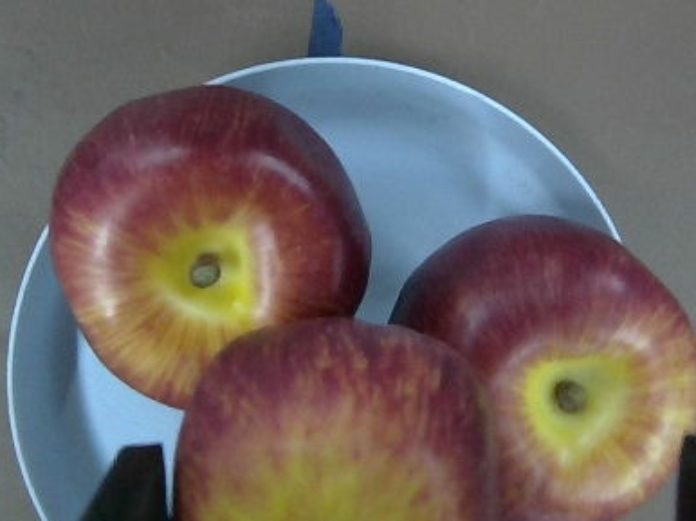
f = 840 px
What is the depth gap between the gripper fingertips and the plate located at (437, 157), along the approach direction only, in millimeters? approximately 92 mm
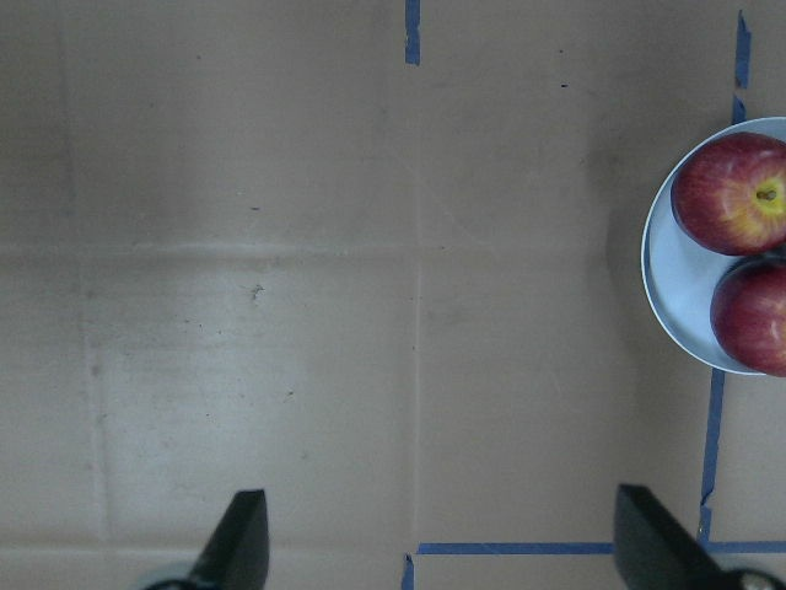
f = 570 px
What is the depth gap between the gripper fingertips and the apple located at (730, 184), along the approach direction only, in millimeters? approximately 199 mm
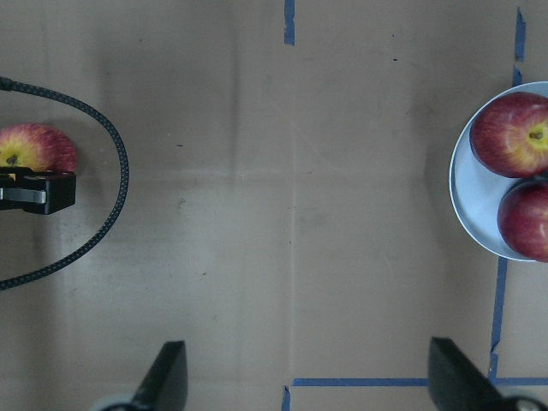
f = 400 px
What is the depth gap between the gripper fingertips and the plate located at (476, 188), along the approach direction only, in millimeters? approximately 262 mm
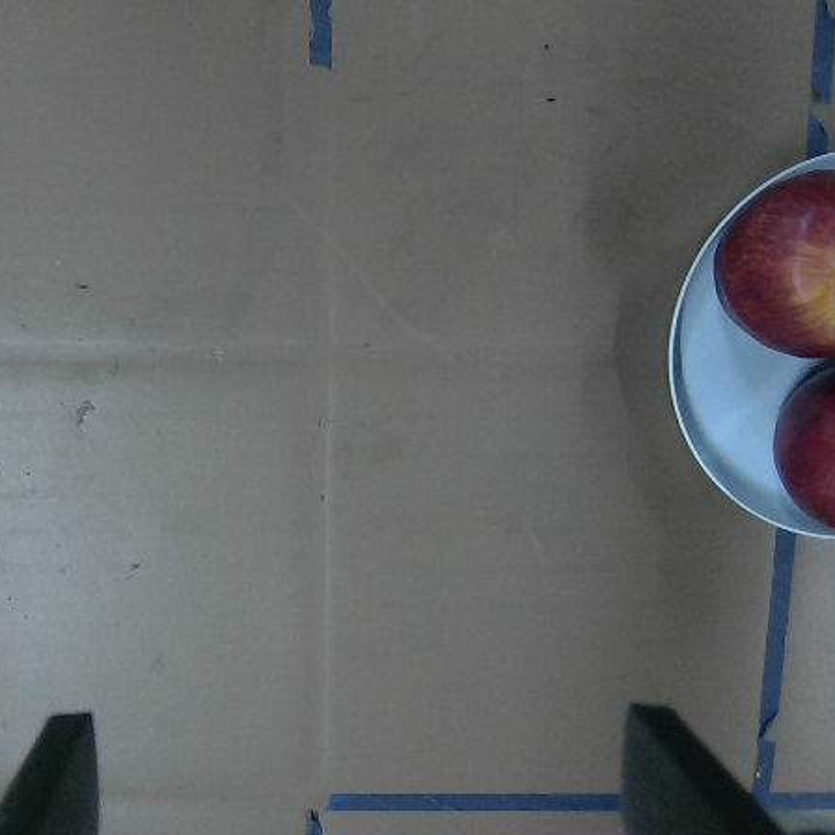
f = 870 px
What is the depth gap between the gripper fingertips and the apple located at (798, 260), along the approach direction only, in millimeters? approximately 198 mm
